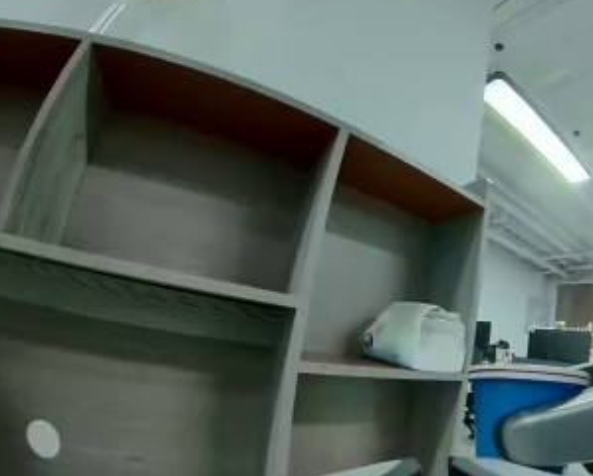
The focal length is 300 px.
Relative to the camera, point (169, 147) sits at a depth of 444 mm.
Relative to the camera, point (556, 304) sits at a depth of 3709 mm.
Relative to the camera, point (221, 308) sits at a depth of 410 mm.
